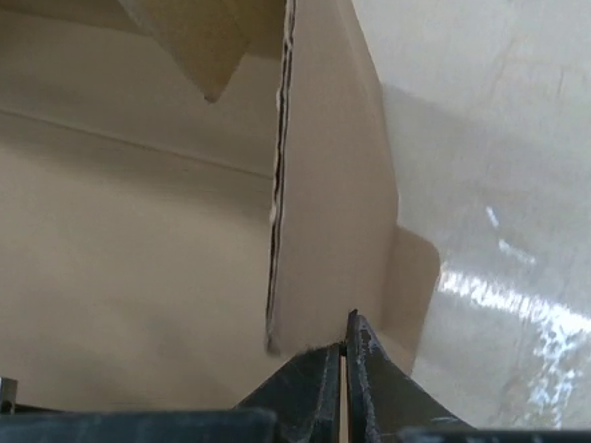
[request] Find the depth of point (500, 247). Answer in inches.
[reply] About 8.8 inches.
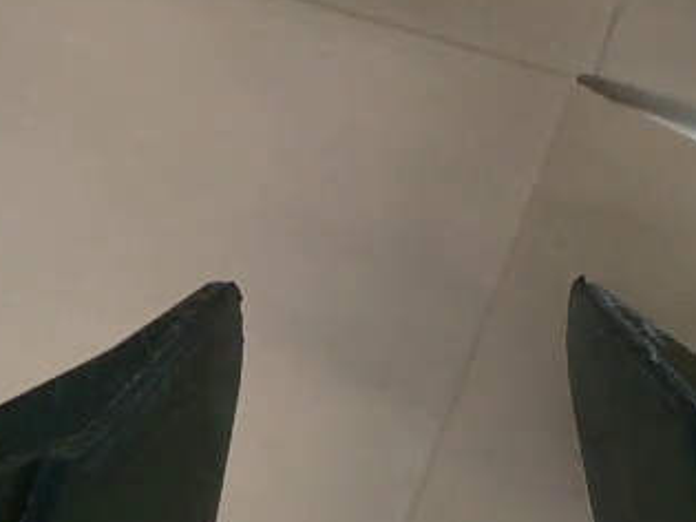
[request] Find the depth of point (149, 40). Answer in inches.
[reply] About 11.3 inches.
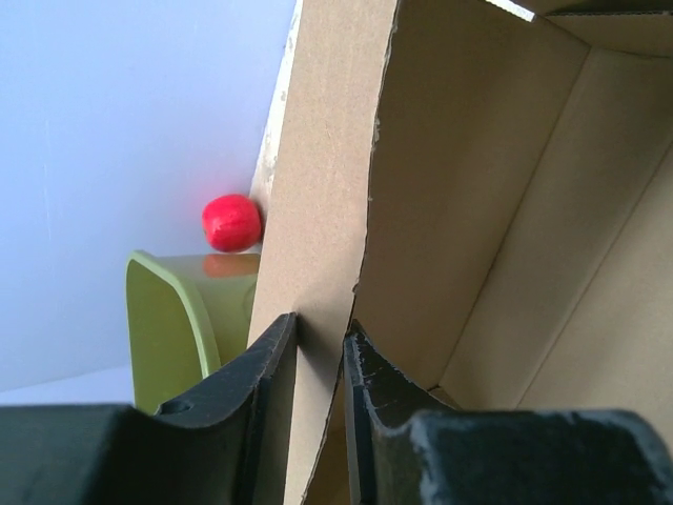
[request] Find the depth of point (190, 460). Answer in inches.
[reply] About 1.9 inches.
